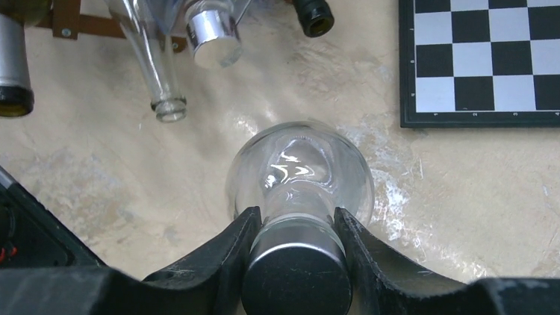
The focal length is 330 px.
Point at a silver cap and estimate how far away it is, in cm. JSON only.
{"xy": [212, 31], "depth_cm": 20.2}
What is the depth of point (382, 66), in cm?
34.7
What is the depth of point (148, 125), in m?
0.378
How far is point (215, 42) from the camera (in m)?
0.206
